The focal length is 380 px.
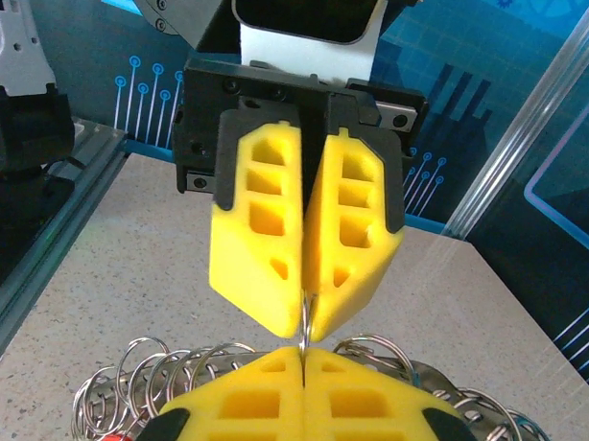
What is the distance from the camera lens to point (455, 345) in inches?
19.49

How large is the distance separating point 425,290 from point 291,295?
0.539m

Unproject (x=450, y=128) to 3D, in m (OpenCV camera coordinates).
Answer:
(0.315, -0.185, 0.756)

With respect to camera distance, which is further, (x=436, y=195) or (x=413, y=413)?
(x=436, y=195)

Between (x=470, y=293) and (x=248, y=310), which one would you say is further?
(x=470, y=293)

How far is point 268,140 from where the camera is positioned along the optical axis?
0.392 ft

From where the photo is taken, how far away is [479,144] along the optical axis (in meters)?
0.781

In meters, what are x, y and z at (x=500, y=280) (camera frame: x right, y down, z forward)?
(0.397, 0.116, 0.713)

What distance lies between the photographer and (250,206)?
107 millimetres

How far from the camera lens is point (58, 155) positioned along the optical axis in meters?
0.365

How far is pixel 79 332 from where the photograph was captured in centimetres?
32.6

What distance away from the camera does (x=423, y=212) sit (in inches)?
33.93

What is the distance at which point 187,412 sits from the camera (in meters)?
0.062

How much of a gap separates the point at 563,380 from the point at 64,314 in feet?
2.059

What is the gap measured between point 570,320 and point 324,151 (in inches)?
26.44

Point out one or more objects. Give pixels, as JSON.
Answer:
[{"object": "keyring", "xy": [305, 320]}]

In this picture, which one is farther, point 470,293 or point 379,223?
point 470,293

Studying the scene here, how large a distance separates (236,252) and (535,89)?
32.67 inches
